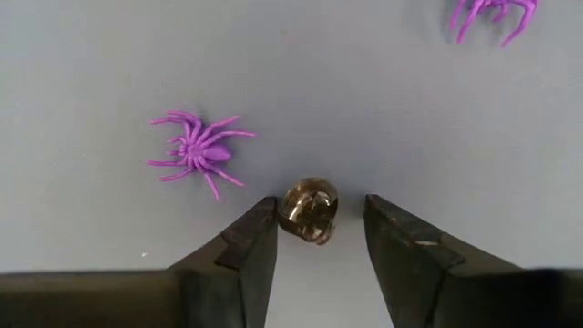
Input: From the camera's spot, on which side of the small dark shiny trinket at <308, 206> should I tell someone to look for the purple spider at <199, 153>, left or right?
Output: left
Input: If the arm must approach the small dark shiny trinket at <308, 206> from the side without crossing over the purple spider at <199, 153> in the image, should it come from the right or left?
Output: right
